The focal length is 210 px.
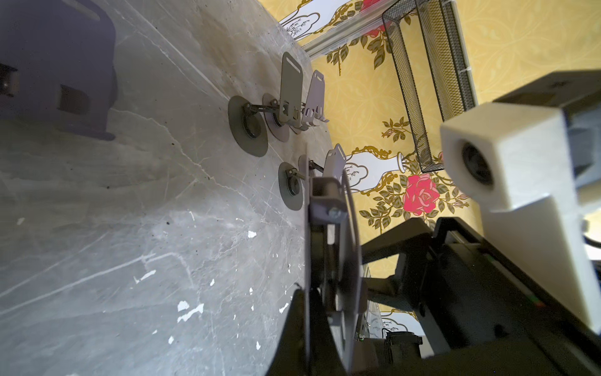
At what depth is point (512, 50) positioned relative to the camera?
55.1cm

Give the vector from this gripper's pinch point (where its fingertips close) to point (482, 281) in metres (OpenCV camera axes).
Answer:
(0.088, -0.005, 0.007)

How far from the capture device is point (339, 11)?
1.972 feet

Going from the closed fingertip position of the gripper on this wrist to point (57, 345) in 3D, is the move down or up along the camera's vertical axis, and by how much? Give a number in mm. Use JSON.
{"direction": "down", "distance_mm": 29}

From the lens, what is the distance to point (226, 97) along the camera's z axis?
0.27 meters

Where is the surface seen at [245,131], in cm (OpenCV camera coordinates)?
(-7.9, -6.7, 29.3)

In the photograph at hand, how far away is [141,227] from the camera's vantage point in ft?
0.51

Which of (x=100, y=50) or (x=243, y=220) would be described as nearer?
(x=100, y=50)

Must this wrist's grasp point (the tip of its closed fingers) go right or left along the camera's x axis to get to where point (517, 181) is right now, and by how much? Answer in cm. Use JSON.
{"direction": "right", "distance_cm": 6.9}

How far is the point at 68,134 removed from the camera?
0.428 ft

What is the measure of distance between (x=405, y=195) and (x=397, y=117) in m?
0.24

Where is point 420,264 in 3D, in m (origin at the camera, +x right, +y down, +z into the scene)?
(0.082, 0.053, 0.144)

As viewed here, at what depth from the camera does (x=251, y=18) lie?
0.39 meters

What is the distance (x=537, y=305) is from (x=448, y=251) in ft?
0.14

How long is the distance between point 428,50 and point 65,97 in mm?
658

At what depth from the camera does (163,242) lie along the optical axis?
166 mm

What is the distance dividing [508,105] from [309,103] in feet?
0.97

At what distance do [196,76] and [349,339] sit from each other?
26.6 cm

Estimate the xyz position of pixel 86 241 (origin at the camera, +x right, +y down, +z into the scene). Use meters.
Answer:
(-0.131, 0.033, 0.127)

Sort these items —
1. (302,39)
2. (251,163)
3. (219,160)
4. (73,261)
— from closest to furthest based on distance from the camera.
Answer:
(73,261) → (219,160) → (251,163) → (302,39)

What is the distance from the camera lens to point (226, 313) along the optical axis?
20.2cm

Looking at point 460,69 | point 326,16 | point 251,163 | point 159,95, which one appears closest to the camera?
point 159,95

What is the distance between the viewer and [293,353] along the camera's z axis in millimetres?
61

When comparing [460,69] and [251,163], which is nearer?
[251,163]

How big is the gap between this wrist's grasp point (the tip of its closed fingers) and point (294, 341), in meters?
0.03

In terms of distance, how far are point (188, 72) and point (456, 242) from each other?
0.28 metres

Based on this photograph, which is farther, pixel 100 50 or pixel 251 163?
pixel 251 163
